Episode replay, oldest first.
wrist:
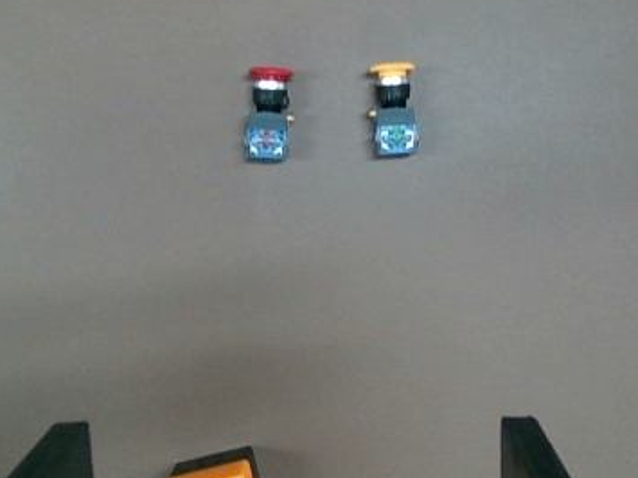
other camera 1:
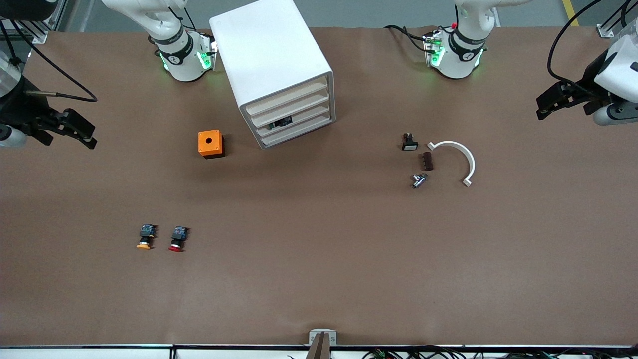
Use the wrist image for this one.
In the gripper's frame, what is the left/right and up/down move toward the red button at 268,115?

0.047 m to the left, 0.063 m up

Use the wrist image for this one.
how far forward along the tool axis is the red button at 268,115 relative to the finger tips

0.429 m

